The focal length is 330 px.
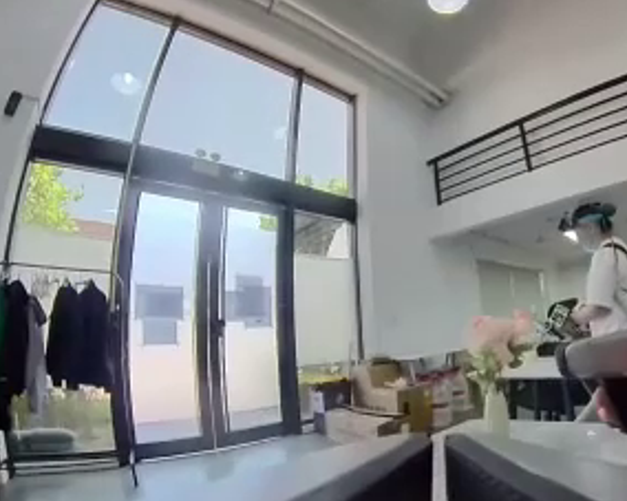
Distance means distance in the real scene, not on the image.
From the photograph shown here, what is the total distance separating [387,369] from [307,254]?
64.48 inches

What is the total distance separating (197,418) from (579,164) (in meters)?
4.920

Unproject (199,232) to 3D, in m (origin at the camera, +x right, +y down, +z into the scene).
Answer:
(-1.146, -0.182, 3.429)

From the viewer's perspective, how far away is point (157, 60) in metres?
3.448

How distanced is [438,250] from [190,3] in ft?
14.919

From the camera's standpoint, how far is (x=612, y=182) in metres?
2.658

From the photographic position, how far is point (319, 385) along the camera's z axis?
3469 millimetres

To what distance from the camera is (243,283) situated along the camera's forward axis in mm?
3556

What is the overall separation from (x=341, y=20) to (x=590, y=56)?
334.2 centimetres

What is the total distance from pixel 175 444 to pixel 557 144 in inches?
206.73

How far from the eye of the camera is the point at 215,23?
12.004ft

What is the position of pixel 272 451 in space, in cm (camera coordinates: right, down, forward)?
(-45.3, 183.9, 284.7)

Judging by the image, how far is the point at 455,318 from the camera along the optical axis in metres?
4.702

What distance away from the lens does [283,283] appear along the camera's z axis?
3738 mm

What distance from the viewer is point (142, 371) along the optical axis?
288.2 centimetres

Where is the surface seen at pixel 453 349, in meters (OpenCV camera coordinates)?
(2.067, 1.510, 4.549)

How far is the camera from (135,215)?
10.312 feet

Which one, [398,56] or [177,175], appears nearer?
[177,175]

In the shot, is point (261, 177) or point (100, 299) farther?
point (261, 177)

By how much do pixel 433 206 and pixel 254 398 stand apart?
12.121ft
